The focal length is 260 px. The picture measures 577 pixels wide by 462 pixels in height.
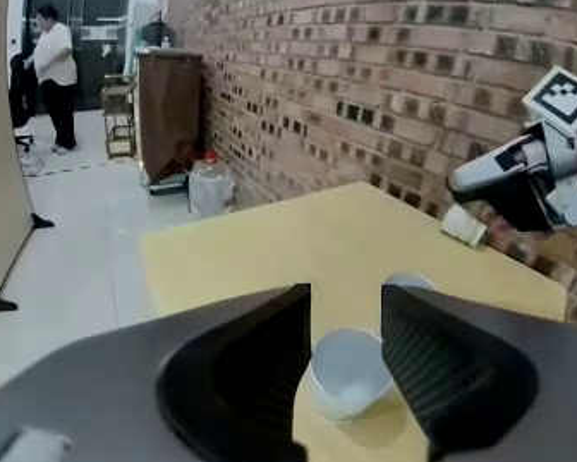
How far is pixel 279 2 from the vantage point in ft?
2.721

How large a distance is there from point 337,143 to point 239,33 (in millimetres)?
961

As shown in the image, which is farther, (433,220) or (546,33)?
(433,220)

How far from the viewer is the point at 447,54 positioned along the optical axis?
0.418m

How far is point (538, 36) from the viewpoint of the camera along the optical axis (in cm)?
25.2

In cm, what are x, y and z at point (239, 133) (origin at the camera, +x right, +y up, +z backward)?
(-29.3, 54.3, -141.6)

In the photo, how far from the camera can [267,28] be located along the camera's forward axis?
94.4cm

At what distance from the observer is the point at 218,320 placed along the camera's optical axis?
0.078 m

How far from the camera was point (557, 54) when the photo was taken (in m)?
0.240

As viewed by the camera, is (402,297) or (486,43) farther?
(486,43)

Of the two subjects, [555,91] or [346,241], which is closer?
[555,91]

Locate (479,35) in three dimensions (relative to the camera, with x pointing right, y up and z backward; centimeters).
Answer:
(39.3, 39.5, -34.2)

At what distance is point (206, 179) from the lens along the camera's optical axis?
1.455 meters

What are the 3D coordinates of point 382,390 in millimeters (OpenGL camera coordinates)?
(73, -140, -207)

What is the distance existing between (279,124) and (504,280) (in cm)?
98.1

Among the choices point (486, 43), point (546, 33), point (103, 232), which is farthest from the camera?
point (103, 232)

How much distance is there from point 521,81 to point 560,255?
377mm

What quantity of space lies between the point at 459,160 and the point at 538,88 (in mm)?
366

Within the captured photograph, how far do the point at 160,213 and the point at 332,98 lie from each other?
1.509 metres

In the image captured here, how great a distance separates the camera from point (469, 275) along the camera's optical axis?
0.429m

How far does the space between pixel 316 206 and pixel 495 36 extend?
1.831 ft

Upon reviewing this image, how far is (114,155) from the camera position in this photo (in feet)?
8.048

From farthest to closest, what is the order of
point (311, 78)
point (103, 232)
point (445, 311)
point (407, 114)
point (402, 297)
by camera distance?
point (103, 232) → point (311, 78) → point (407, 114) → point (402, 297) → point (445, 311)
